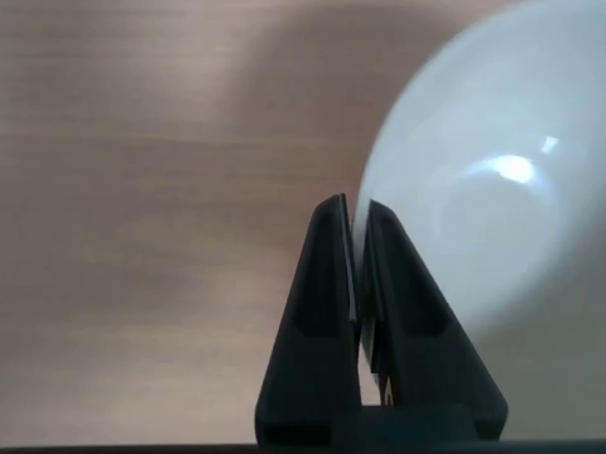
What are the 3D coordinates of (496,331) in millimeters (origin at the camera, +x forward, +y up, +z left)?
(167, -44, -81)

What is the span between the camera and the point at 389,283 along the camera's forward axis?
8.7 cm

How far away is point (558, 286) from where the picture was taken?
16.6 centimetres

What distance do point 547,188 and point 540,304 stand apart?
0.049 meters

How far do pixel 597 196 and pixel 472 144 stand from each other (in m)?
0.056

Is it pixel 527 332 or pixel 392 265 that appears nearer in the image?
pixel 392 265

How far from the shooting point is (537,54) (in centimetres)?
12.2

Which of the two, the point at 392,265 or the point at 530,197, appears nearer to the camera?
the point at 392,265

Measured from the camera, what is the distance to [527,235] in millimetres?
167

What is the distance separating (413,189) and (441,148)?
18 mm

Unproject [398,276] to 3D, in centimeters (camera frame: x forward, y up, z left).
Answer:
(8.9, -1.1, -2.1)

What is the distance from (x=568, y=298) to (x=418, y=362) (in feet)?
0.429

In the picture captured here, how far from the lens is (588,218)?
16.1cm

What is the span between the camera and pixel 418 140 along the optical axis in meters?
0.141

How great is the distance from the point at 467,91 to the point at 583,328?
0.351ft

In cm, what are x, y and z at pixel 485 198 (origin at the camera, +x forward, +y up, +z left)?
(16.5, 1.2, -7.5)

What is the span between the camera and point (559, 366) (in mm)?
154

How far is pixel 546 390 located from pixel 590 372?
0.063 ft

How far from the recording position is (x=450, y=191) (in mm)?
162

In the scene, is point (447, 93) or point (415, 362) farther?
point (447, 93)

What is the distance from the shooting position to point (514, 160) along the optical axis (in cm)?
16.1
